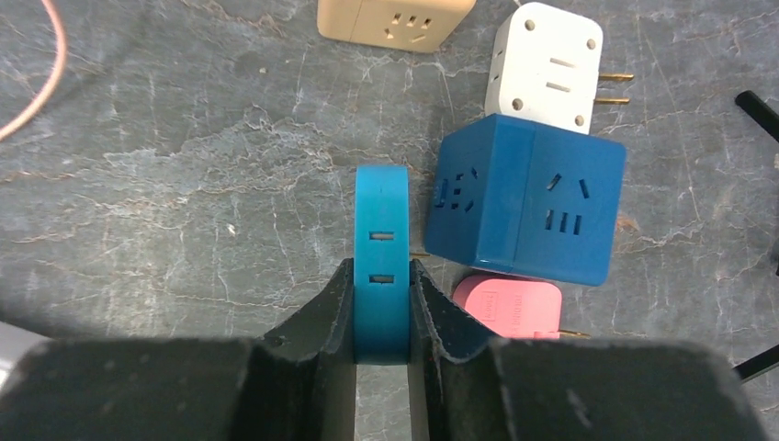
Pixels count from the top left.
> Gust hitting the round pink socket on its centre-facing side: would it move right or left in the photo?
right
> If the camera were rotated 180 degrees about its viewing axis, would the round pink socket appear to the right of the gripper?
no
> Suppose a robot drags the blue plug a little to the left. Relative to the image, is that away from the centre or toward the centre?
toward the centre
